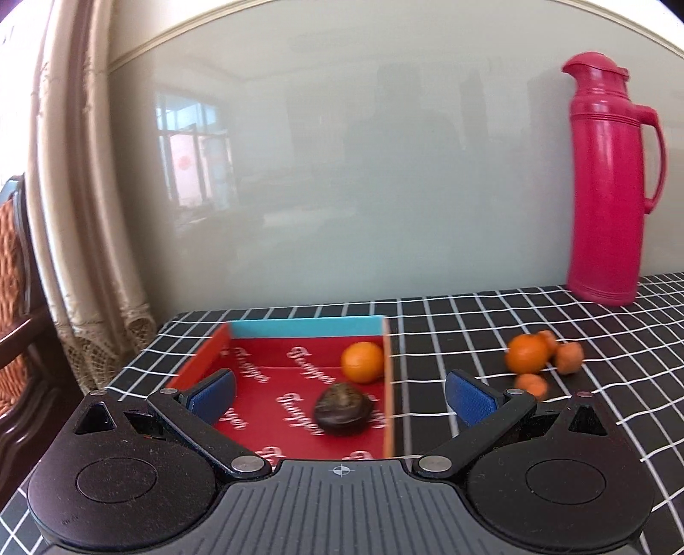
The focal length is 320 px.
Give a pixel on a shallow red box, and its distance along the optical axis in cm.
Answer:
[273,376], 32.3 cm

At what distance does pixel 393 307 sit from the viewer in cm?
45.7

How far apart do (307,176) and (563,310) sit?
435mm

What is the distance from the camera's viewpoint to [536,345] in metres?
0.261

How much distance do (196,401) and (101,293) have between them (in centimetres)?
55.6

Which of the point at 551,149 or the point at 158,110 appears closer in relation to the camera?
the point at 551,149

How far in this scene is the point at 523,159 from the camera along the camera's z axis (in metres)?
0.416

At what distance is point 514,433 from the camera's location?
2.91 inches

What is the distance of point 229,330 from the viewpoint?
0.328m

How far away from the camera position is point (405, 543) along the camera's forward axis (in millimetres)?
39

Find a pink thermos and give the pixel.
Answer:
[607,183]

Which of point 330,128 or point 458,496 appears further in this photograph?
point 330,128

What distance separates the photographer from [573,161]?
1.306ft

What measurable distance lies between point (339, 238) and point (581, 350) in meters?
0.380

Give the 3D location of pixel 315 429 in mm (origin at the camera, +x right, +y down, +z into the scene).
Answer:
(-22, 113, 248)

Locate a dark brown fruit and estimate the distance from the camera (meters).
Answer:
(342, 415), 0.232 meters

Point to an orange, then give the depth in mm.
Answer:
(363, 360), 287 mm

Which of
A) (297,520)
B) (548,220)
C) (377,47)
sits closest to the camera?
(297,520)

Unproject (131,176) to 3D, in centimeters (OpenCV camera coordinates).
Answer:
(-41.7, -23.2, 49.9)

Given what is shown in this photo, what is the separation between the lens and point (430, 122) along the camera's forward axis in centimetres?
42.0

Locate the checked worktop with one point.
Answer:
(470, 325)

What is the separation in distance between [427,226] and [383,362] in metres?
0.270
